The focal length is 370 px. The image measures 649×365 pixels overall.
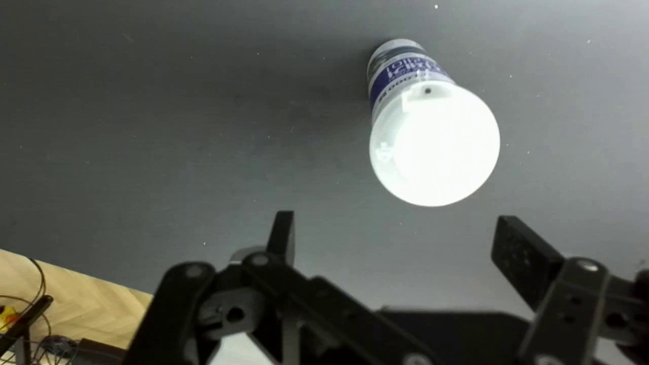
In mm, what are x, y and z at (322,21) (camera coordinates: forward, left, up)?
(357, 4, 156)

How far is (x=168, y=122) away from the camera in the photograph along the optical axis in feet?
1.38

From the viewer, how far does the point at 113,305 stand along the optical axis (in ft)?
5.91

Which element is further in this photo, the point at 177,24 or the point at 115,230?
the point at 115,230

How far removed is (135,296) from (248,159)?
1.66 metres

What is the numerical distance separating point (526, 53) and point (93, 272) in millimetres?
619

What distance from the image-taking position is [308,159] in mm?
431

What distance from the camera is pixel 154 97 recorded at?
16.05 inches

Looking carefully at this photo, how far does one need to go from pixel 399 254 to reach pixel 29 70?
0.48m

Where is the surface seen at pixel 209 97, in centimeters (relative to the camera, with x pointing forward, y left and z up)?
(40.3, 12.7, 9.4)

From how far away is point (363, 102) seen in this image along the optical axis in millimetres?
393

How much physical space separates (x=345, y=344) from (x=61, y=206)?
1.780 feet

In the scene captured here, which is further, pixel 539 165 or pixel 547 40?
pixel 539 165

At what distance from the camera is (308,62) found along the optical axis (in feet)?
1.24

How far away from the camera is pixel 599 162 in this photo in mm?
407

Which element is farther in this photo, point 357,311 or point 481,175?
point 481,175

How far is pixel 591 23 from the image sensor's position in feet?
1.12

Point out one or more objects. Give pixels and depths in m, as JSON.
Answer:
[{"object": "bright lid", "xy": [434, 144], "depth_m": 0.174}, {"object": "bottle", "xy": [405, 71], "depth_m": 0.239}]
